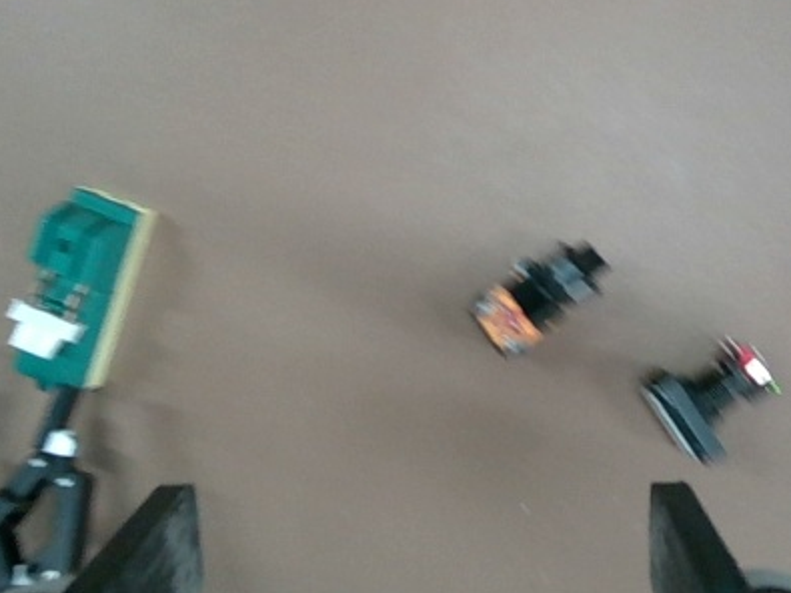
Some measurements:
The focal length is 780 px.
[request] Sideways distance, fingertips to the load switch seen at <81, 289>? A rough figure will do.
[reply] left by 0.22 meters
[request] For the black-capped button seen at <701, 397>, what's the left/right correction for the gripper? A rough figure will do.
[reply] right by 0.14 meters
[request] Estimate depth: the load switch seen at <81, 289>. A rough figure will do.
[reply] 0.45 meters
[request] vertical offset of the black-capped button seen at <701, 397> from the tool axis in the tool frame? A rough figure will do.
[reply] down by 0.06 meters
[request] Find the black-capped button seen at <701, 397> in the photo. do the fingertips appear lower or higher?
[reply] lower
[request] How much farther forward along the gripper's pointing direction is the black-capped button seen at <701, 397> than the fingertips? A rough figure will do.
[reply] 0.26 meters
